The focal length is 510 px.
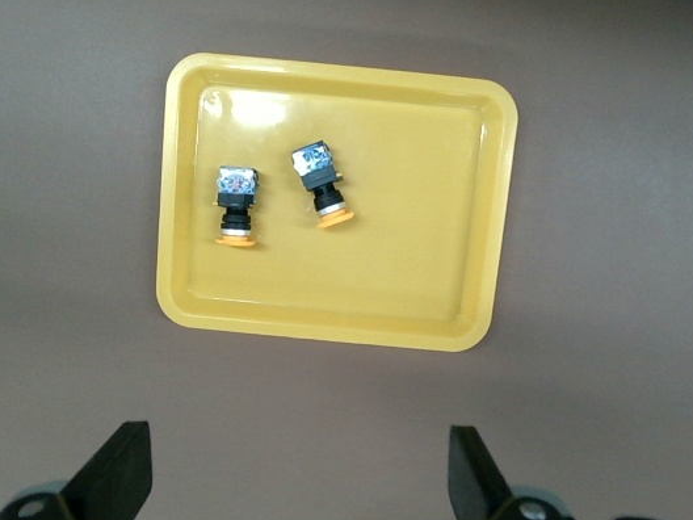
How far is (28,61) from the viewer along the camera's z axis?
19.43 inches

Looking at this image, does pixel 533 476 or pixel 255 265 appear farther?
pixel 533 476

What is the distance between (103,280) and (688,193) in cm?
61.3

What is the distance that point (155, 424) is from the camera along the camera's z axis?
550mm

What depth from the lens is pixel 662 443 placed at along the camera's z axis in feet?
1.836

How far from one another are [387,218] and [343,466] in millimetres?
275

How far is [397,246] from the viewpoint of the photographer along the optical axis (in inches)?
20.72

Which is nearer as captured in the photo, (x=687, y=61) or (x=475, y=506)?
(x=475, y=506)

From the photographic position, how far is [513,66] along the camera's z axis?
0.501 m

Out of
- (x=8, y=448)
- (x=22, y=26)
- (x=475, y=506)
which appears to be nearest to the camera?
(x=475, y=506)

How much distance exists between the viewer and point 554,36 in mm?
497

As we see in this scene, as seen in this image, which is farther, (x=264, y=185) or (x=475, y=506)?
(x=264, y=185)

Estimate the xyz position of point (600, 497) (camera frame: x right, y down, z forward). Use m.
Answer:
(0.282, 0.263, 0.567)

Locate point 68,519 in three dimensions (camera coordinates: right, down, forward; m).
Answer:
(-0.059, 0.055, 0.106)

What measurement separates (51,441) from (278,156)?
399 millimetres

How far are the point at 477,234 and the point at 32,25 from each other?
49.0cm

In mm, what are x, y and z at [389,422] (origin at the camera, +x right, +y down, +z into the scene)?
(46, 175, 552)

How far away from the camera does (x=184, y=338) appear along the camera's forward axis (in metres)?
0.536

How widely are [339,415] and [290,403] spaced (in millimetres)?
54

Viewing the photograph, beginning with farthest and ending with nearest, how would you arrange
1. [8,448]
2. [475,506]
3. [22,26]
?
[8,448] → [22,26] → [475,506]

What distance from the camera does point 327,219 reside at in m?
0.494

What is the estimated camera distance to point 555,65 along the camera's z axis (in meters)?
0.501

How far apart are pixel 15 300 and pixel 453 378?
473mm
